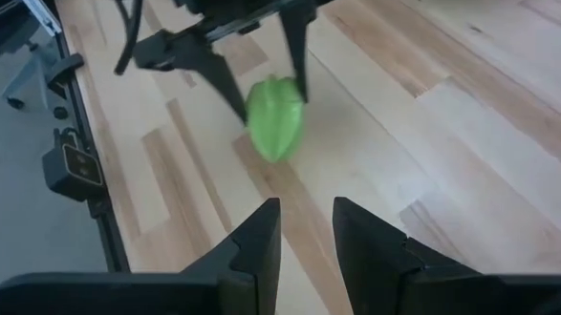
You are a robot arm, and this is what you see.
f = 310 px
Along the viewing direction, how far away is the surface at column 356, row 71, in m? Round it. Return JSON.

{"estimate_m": 0.33}

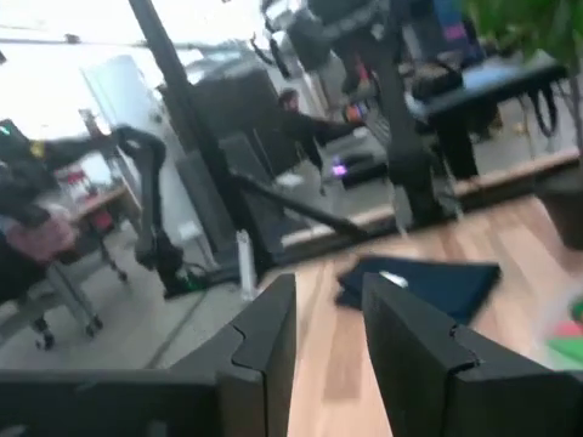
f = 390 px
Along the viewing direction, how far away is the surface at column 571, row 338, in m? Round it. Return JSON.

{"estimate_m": 0.34}

